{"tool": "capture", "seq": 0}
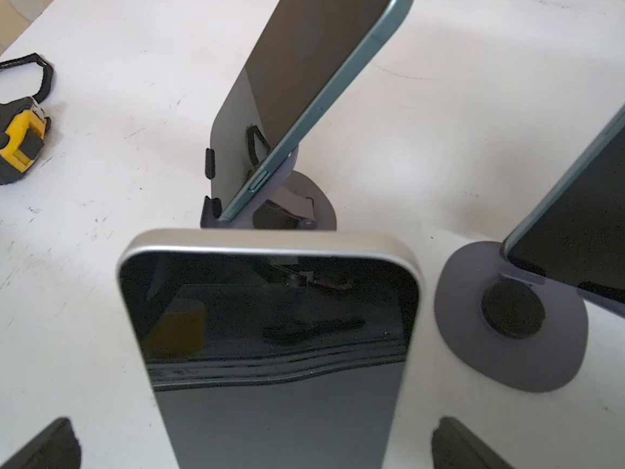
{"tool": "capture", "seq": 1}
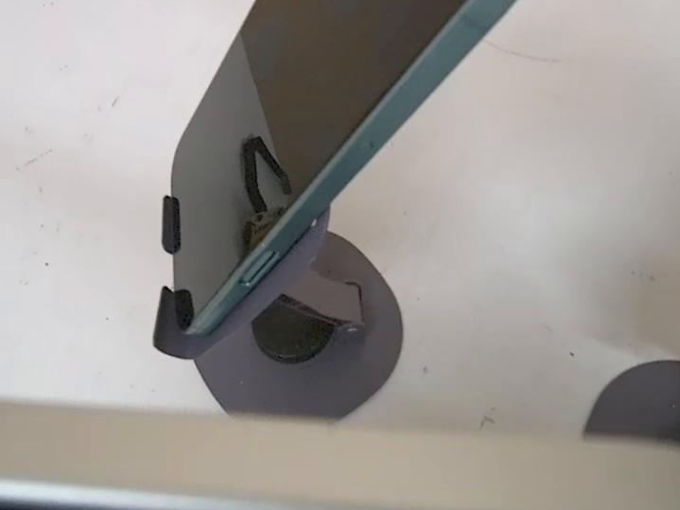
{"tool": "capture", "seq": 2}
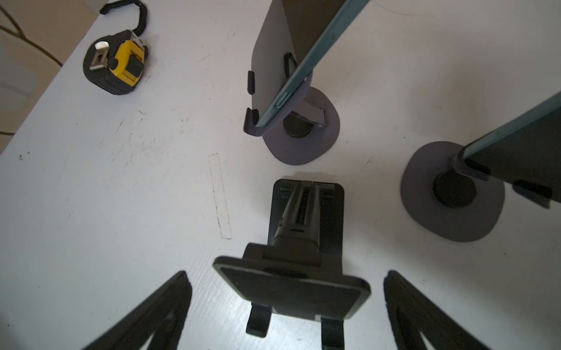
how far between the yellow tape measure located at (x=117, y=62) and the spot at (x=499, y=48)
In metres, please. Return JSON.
{"result_m": 0.420}
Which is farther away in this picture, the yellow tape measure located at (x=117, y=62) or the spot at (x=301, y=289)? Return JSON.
{"result": "yellow tape measure located at (x=117, y=62)"}
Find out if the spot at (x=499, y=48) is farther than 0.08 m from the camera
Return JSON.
{"result": true}
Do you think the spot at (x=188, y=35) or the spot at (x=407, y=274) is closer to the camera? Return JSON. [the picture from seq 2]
{"result": "spot at (x=407, y=274)"}
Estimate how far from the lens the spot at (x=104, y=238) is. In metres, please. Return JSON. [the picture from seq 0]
{"result_m": 0.258}
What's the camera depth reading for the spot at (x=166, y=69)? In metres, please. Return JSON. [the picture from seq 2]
{"result_m": 0.259}
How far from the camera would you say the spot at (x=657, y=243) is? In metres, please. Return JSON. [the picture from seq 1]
{"result_m": 0.273}
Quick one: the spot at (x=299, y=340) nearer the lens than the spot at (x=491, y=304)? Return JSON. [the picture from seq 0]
{"result": true}
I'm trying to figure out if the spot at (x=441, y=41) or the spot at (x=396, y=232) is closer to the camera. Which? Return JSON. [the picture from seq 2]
{"result": "spot at (x=396, y=232)"}
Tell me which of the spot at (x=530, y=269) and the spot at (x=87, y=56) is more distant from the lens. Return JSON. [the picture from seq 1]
{"result": "spot at (x=87, y=56)"}
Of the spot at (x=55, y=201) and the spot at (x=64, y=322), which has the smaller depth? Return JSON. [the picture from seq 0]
{"result": "spot at (x=64, y=322)"}
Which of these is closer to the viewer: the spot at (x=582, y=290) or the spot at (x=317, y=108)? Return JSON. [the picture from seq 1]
{"result": "spot at (x=317, y=108)"}
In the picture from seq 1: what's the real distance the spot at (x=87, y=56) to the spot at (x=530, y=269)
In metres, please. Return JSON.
{"result_m": 0.240}
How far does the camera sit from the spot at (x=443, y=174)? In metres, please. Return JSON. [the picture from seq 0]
{"result_m": 0.285}
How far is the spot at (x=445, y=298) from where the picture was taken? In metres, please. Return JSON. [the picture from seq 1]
{"result_m": 0.264}
